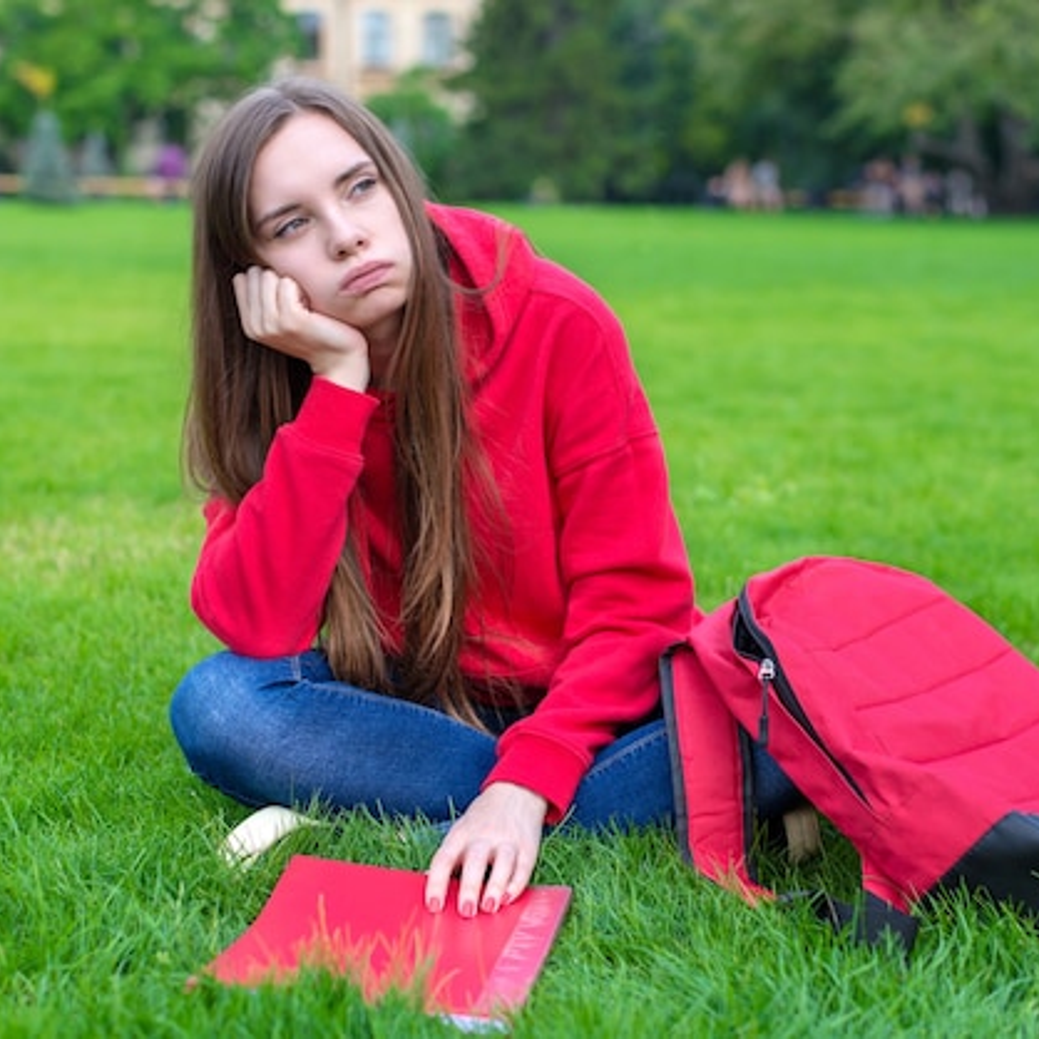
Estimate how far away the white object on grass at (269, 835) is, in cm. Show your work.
Endpoints: (225, 859), (300, 812)
Real size ≈ 13.4 cm
Size in the image = √((300 − 225)² + (859 − 812)²) = 89 px
Focal length ≈ 1650 px
Distance = focal length × real size ÷ size in the image = 1650 × 13.4 ÷ 89 = 248.4 cm
